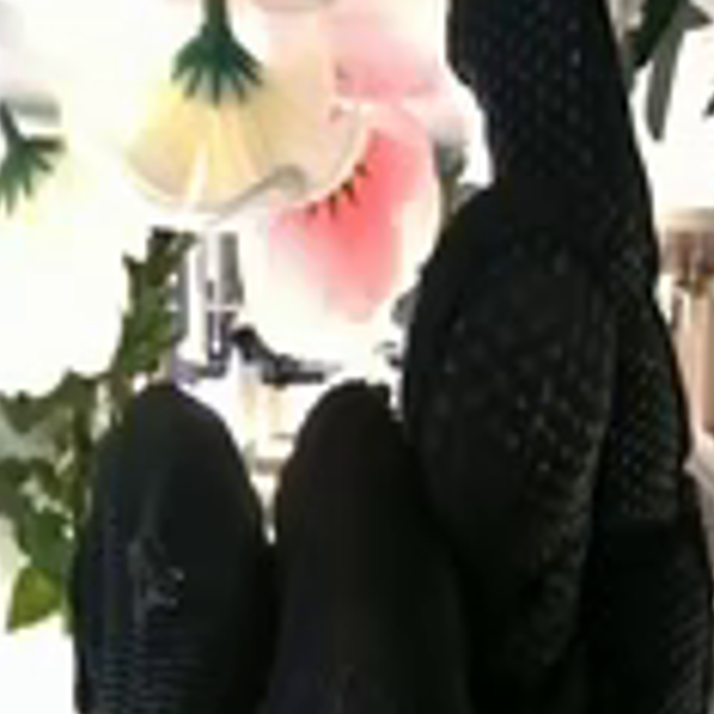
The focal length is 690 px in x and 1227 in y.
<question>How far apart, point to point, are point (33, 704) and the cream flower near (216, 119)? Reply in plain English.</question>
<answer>3527 mm</answer>
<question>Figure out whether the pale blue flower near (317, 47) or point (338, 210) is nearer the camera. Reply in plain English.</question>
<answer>I don't see a pale blue flower.</answer>
